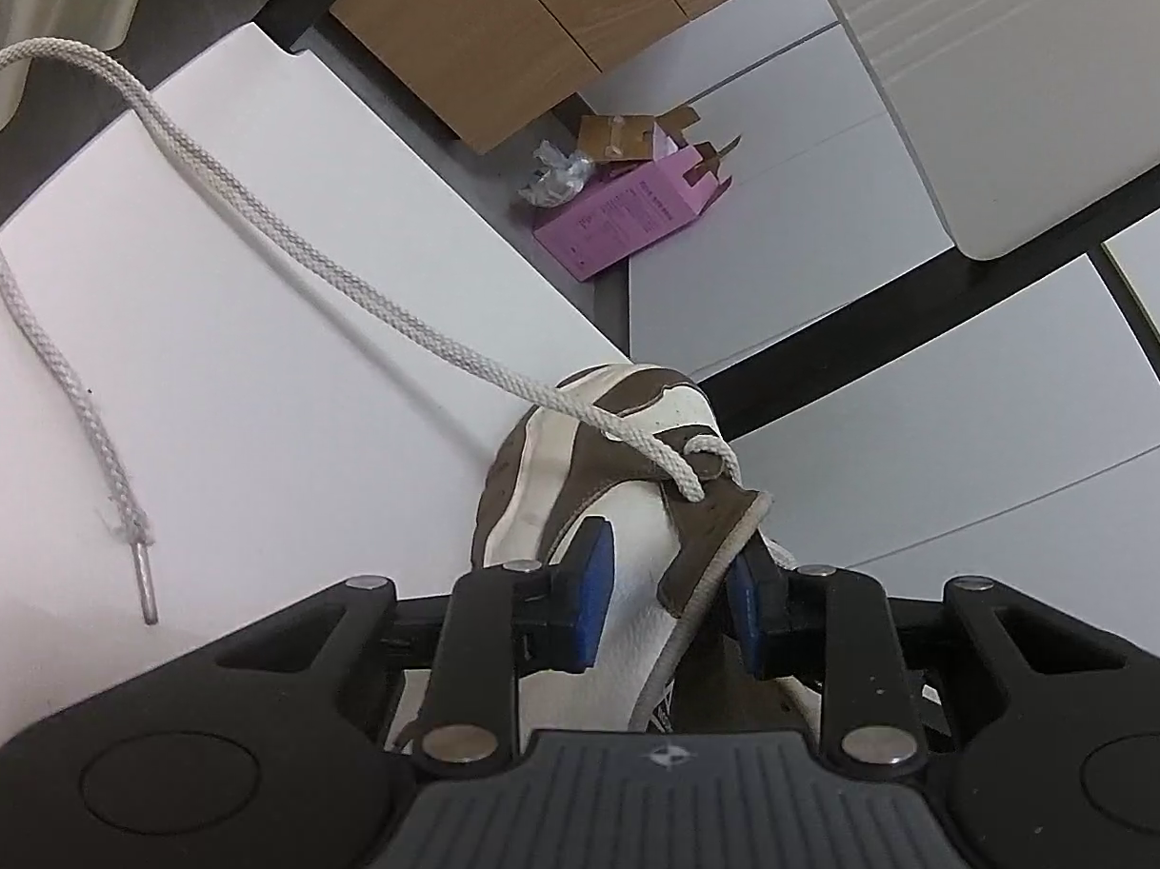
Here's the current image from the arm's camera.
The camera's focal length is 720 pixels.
To slide the shoelace to the horizontal centre of the photo, which way should it move, left or right?
right

Would the shoelace be on the right or left hand side of a person looking over the camera's shoulder?
left

